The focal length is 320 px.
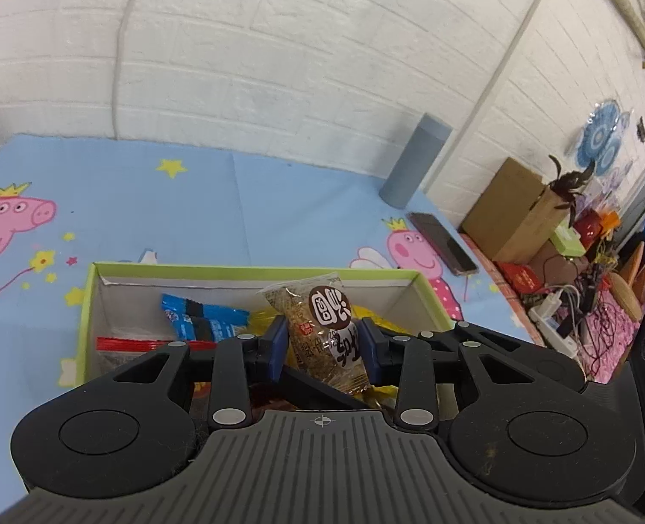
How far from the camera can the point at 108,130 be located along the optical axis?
39.3 centimetres

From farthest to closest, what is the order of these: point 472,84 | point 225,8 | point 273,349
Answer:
1. point 472,84
2. point 225,8
3. point 273,349

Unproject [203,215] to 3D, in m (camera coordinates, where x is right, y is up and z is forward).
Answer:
(-0.148, 0.057, 0.374)

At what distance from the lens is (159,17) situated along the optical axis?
29.8 centimetres

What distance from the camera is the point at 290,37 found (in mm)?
388

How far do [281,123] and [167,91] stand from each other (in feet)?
0.659

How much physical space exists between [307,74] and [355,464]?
0.520 m

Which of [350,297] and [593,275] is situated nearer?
[350,297]

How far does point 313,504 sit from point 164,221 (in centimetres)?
36.2

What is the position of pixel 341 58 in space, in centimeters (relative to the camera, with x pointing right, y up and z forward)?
(2.9, 32.7, 43.7)

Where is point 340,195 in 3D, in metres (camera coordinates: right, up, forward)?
(0.030, 0.113, 0.535)

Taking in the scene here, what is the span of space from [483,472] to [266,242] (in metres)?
0.360

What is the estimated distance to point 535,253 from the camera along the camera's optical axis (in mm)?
860

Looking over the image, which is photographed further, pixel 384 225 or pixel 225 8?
pixel 384 225

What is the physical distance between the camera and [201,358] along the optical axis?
0.091 metres

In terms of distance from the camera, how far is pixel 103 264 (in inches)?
6.69

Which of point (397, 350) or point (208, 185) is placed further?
point (208, 185)

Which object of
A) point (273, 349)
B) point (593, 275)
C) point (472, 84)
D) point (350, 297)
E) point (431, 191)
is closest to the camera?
point (273, 349)

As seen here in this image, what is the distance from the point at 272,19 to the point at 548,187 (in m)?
0.728

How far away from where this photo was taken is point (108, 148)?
0.382 m

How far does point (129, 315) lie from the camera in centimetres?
21.1

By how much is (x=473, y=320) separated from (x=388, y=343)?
382mm

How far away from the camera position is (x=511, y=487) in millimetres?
38
